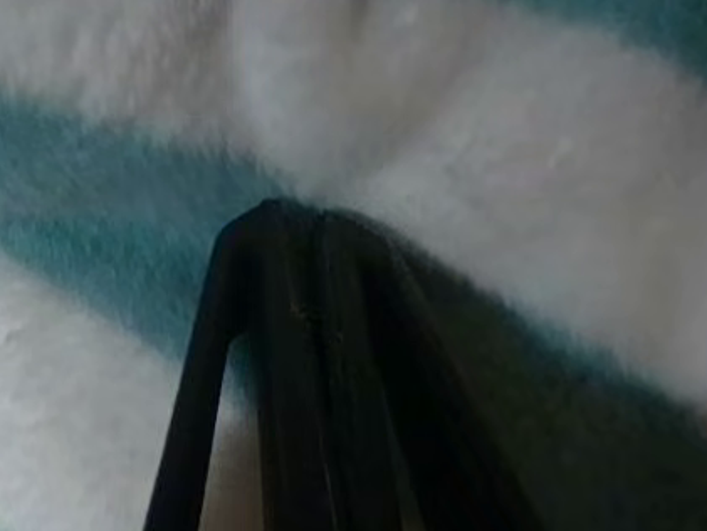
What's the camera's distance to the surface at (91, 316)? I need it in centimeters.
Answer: about 12.2 cm
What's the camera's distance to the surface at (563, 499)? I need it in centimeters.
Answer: about 12.5 cm
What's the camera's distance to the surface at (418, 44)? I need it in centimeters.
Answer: about 11.3 cm
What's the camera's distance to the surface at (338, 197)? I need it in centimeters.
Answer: about 12.1 cm
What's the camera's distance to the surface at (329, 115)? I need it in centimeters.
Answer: about 11.6 cm
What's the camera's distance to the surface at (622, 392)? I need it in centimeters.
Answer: about 12.3 cm
